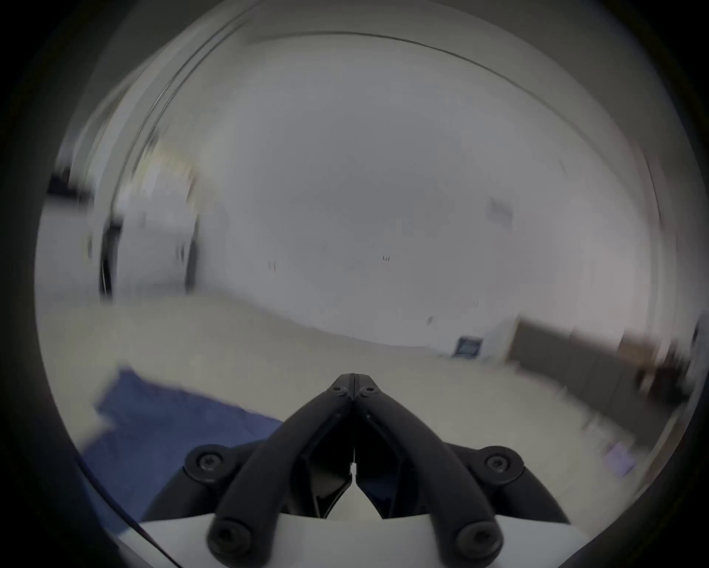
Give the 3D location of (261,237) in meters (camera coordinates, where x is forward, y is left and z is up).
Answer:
(1.185, 0.572, 0.291)

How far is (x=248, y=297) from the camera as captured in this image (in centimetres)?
121.2

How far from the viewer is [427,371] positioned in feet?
2.568

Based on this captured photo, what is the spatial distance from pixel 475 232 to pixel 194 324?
152.2 centimetres

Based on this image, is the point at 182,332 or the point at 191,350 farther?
the point at 182,332

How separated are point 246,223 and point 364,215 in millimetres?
750

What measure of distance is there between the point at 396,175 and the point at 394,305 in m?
0.760

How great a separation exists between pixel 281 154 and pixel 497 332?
71.68 inches

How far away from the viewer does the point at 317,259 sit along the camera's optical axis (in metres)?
1.174

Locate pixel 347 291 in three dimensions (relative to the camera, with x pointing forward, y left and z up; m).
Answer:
(1.175, 0.044, -0.041)

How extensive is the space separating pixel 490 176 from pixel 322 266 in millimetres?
1243

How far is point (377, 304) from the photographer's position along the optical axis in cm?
117.1

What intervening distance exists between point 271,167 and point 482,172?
137.4 centimetres

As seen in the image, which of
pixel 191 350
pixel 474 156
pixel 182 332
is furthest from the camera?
pixel 474 156

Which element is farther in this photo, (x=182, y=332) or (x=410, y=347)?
(x=410, y=347)

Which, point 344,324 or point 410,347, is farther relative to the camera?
point 344,324

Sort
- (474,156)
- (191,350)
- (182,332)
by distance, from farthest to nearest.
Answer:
1. (474,156)
2. (182,332)
3. (191,350)

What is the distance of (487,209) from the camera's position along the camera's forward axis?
1.100 metres

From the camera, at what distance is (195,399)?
0.330 meters

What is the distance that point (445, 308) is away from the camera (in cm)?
115.4

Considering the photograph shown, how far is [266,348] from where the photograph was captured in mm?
696

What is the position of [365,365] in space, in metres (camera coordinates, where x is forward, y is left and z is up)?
(0.749, -0.040, -0.304)

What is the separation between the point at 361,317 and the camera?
117.9 centimetres
